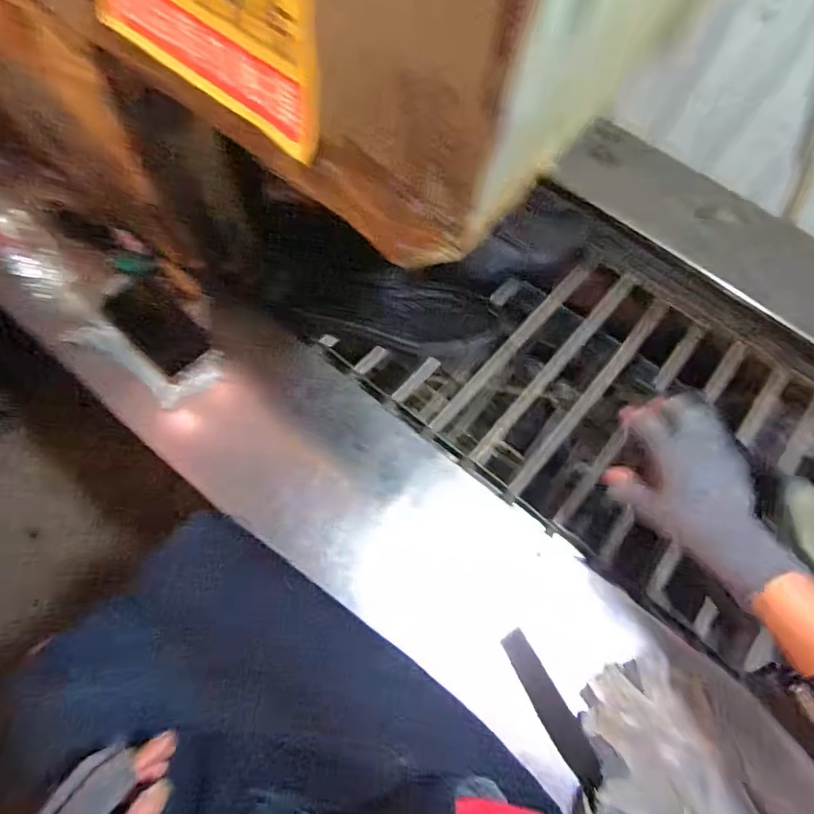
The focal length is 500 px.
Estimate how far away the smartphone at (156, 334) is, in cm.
66.7
